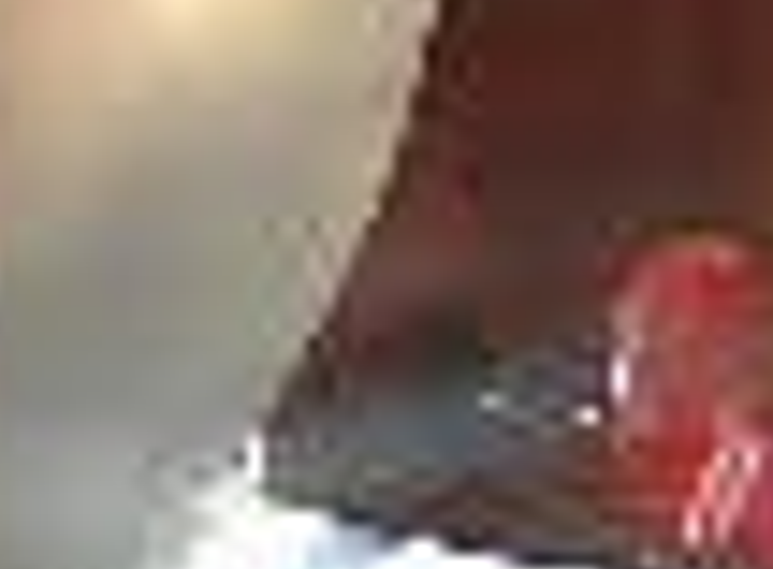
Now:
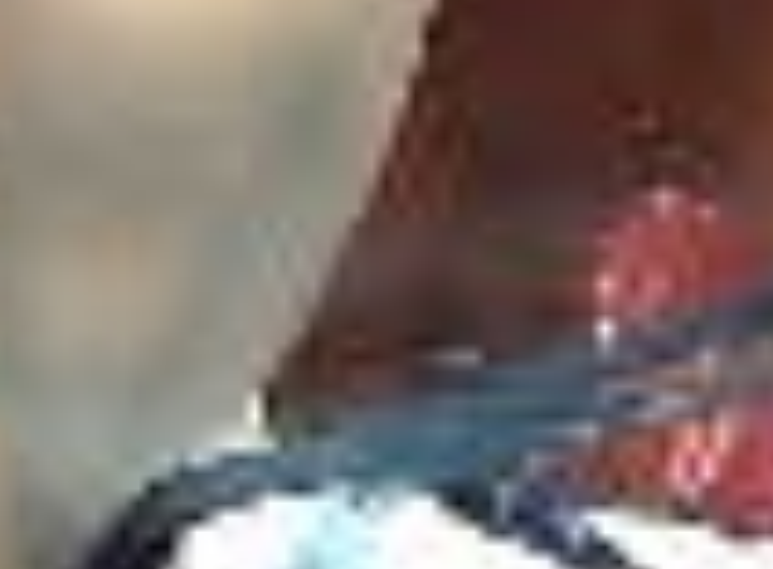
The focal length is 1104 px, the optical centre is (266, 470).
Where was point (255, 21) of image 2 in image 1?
[248, 63]
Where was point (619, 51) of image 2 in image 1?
[638, 89]
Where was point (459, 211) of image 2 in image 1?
[477, 250]
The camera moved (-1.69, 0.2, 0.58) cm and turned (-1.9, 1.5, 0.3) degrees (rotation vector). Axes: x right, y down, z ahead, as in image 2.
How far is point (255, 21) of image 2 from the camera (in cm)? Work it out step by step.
In image 1: (248, 63)
Lens distortion: too large to triangulate
Depth by eye ≈ 45.6 cm
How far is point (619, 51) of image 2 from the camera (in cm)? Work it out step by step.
In image 1: (638, 89)
Lens distortion: too large to triangulate
Depth by eye ≈ 203.2 cm
